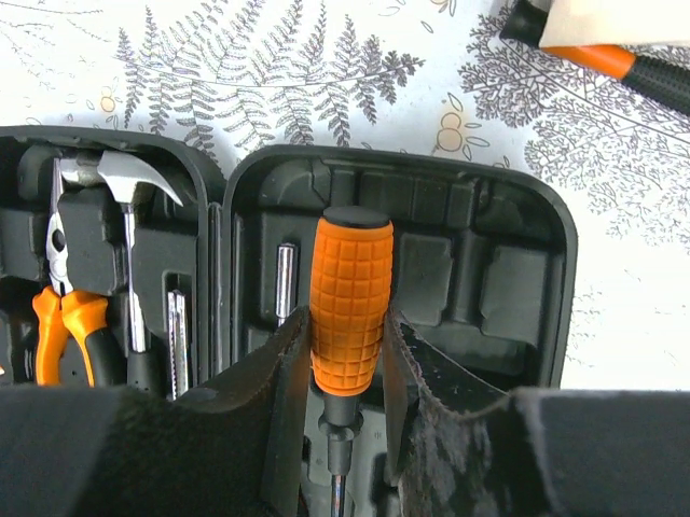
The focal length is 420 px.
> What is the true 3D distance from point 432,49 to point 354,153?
about 61 mm
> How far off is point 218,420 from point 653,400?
about 39 mm
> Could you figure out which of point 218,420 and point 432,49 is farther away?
point 432,49
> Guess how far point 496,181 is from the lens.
about 158 mm
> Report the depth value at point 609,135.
about 168 mm
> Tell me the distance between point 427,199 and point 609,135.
about 76 mm
